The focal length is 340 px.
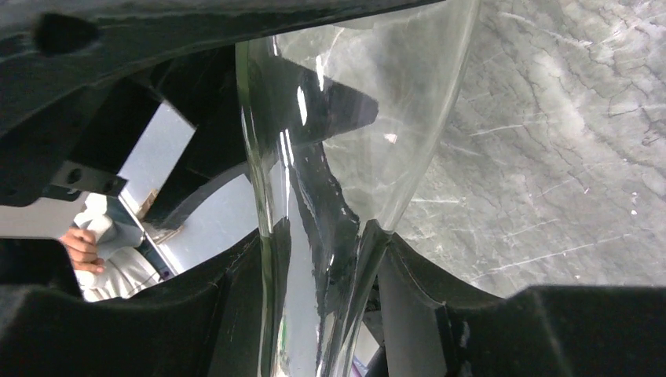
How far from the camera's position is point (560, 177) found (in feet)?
0.66

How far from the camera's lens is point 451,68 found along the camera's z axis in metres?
0.21

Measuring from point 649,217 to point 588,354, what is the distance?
0.21 metres

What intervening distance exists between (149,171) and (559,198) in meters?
0.55

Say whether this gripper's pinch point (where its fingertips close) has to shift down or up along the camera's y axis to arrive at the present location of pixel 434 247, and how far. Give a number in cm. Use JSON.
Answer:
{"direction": "down", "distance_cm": 3.1}

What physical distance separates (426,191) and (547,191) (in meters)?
0.08

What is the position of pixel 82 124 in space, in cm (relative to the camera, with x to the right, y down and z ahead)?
(-7.5, -1.8, 9.9)

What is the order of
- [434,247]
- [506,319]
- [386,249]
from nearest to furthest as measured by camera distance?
[506,319]
[386,249]
[434,247]

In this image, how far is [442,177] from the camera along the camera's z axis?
0.804 ft

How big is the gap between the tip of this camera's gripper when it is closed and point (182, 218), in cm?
7.3

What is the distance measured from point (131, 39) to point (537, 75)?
0.19 m

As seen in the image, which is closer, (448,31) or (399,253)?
(399,253)

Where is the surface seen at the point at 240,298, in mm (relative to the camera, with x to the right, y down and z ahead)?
(-26, 30, 91)

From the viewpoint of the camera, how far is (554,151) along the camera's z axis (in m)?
0.20

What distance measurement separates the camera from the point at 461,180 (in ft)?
0.78

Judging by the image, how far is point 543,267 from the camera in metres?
0.23

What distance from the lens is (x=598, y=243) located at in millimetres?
204

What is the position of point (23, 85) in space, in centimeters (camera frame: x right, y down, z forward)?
(-5.5, -1.8, 5.9)

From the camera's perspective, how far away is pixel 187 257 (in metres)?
0.61

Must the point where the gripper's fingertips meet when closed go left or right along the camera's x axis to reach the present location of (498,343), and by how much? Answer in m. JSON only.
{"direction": "right", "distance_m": 0.024}

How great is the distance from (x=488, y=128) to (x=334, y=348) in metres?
0.16

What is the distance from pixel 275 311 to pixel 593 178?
0.610 feet

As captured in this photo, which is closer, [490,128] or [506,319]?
[506,319]

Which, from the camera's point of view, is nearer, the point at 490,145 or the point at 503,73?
the point at 503,73

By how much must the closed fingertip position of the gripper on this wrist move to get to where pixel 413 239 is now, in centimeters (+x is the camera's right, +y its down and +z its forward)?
(6.9, 2.6, 13.9)

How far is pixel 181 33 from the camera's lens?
6.4cm

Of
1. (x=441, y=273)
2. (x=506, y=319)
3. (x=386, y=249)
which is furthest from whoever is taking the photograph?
(x=386, y=249)
